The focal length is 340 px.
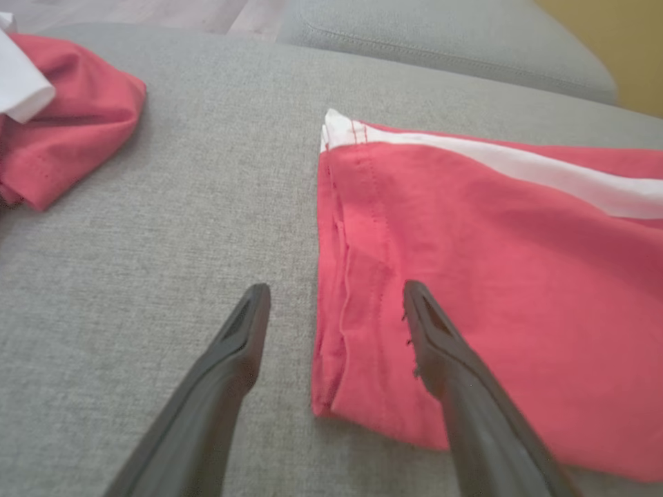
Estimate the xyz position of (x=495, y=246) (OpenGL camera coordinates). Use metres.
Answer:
(0.069, 0.001, -0.141)

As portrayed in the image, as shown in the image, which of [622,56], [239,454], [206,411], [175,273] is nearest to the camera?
[206,411]

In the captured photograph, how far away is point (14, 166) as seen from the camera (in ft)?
0.444

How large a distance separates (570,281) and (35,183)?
225 mm

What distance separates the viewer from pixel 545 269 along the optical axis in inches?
5.47

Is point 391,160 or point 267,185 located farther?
point 267,185

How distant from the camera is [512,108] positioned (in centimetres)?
26.8

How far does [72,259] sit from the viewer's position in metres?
0.129

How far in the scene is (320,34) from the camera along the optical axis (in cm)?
46.8

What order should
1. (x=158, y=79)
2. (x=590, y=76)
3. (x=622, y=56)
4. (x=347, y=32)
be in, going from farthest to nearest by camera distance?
(x=622, y=56) → (x=590, y=76) → (x=347, y=32) → (x=158, y=79)

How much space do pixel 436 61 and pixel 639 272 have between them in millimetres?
436

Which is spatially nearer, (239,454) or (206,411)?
(206,411)

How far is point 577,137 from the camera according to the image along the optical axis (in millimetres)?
251

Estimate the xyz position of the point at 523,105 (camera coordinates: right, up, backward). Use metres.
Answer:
(0.158, 0.117, -0.276)

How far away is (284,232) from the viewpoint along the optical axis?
0.149 metres

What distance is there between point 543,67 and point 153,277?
1.971ft

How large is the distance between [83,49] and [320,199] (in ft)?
0.433

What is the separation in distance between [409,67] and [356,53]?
0.204 metres

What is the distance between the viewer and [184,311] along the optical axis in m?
0.122

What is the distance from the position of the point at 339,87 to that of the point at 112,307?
206 millimetres

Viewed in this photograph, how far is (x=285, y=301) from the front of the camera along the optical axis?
0.423 ft

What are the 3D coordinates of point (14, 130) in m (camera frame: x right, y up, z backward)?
(-0.142, 0.053, -0.148)
